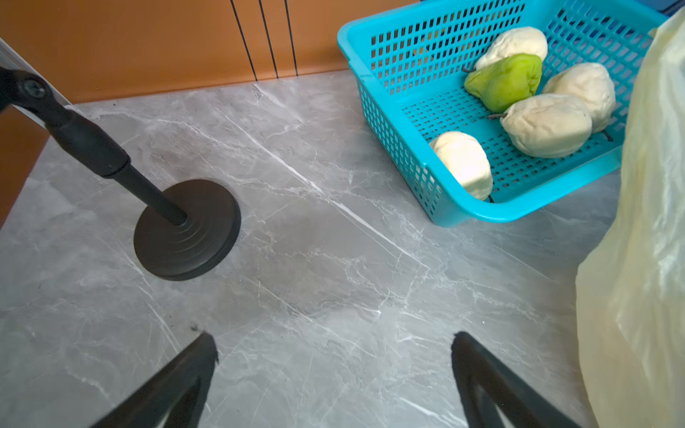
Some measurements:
How far ahead of the fingertips is the green pear at pixel (503, 83), measured along the gripper's pointing direction?
=> 29.3 cm
In the approach direction, what's the distance between the fingertips and the black round stand at pixel (177, 251)?
=> 14.7 cm
What is the depth gap between the gripper fingertips and the teal basket at pixel (407, 48), along the approach direction only?
=> 31.7 cm
How far must the arm move sideways so the gripper is aligned with the black round stand at pixel (177, 251)?
=> 16.9 cm to the left
how much do we translate the arm in the plane at right angles to the fingers to target the green pear at pixel (503, 83)
=> 22.3 cm to the right, 8.5 cm up
hmm, the teal basket at pixel (407, 48)... left of my hand or right?
=> right
